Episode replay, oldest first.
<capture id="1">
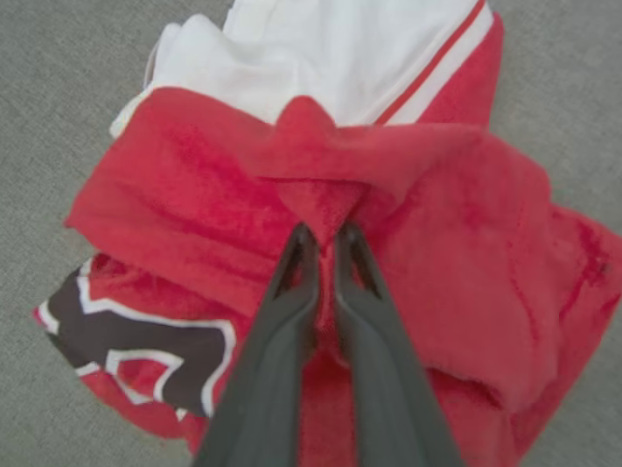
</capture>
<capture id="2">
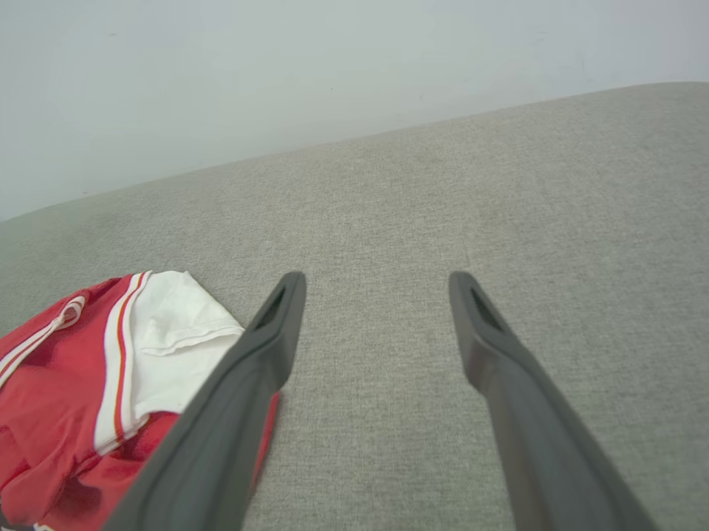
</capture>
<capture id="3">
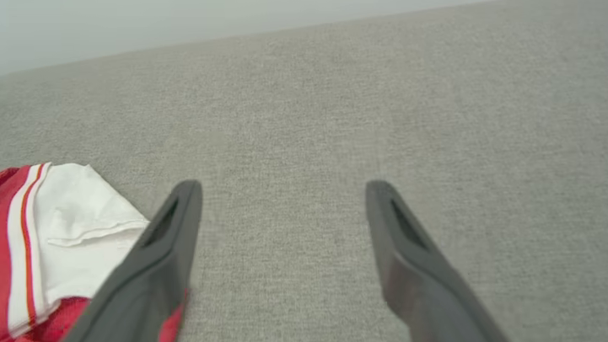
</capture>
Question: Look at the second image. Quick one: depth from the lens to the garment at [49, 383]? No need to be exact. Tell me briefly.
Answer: The garment at [49, 383] is at a depth of 21cm.

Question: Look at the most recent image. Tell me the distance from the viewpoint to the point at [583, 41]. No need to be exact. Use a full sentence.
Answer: Looking through the camera, the point at [583, 41] is about 35cm away.

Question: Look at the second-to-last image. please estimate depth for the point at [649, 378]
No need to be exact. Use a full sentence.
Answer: Seen from the camera, the point at [649, 378] lies at a depth of 16cm.

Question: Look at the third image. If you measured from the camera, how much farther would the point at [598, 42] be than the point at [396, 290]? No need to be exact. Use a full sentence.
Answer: Along the optical axis, the point at [598, 42] is offset behind the point at [396, 290] by 26cm.

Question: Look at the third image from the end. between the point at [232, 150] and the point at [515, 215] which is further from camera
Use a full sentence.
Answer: Ranking the point at [232, 150] and the point at [515, 215] by depth, the farther comes out as the point at [515, 215].

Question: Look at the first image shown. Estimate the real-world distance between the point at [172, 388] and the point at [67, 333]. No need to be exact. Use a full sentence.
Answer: The distance of the point at [172, 388] from the point at [67, 333] is about 4cm.

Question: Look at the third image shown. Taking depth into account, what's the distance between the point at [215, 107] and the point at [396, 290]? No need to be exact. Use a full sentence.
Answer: The Euclidean distance from the point at [215, 107] to the point at [396, 290] measures 29cm.

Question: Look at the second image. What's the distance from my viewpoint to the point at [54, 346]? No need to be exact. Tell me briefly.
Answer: The camera is separated from the point at [54, 346] by 24cm.

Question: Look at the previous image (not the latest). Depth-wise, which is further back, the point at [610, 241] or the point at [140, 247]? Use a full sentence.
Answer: Depth comparison of the point at [610, 241] and the point at [140, 247]: the farther is the point at [140, 247].

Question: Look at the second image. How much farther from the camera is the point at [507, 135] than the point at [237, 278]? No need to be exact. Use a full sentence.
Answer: The point at [507, 135] is farther from the camera than the point at [237, 278] by 5cm.

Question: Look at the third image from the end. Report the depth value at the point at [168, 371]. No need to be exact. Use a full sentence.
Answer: The range from the camera to the point at [168, 371] is 11cm.

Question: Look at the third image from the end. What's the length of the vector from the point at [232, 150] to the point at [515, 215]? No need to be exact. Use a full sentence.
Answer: The straight-line distance between the point at [232, 150] and the point at [515, 215] is 10cm.

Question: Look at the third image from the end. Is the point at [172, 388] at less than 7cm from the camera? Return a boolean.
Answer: false

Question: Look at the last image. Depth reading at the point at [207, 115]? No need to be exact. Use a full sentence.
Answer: The distance from the camera to the point at [207, 115] is 34cm.

